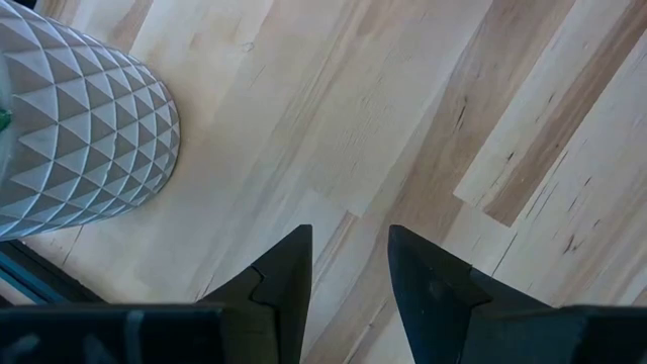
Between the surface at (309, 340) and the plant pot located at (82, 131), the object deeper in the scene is the surface at (309, 340).
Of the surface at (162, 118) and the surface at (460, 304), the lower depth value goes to the surface at (460, 304).
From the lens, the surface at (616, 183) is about 21 cm away.
